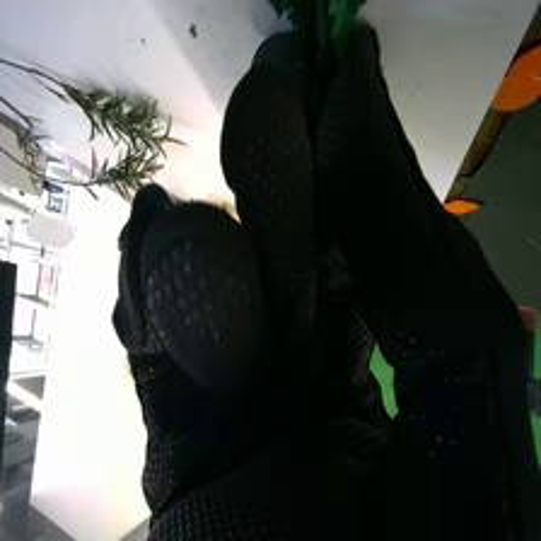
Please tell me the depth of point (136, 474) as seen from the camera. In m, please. 2.849 m
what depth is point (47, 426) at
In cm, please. 280.7 cm
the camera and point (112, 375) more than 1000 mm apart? yep
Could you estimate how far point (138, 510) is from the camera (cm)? 289.2 cm
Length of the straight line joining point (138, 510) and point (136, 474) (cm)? 24.2 cm
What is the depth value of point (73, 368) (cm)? 278.7 cm
